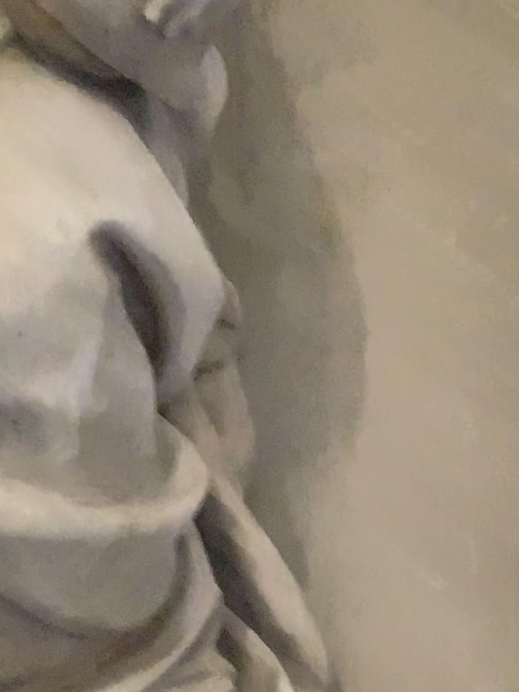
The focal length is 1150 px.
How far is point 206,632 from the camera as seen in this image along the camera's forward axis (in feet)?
6.16

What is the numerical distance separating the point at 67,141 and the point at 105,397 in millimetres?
334

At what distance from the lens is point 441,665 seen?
2.24 m

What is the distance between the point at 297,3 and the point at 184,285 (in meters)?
1.24

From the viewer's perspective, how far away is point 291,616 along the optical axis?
2.10m

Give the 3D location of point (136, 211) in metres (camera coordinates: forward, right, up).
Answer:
(1.55, -0.16, 0.18)

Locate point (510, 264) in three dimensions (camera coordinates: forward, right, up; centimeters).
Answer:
(231, 50, 16)

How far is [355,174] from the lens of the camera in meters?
2.52

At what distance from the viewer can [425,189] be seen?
2440mm

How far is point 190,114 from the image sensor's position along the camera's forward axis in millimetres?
1932

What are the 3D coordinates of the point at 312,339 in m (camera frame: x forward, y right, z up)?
(2.49, 0.12, 0.01)

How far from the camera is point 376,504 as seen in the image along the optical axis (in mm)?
2363

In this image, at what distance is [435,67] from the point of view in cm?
247

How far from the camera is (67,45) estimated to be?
165cm
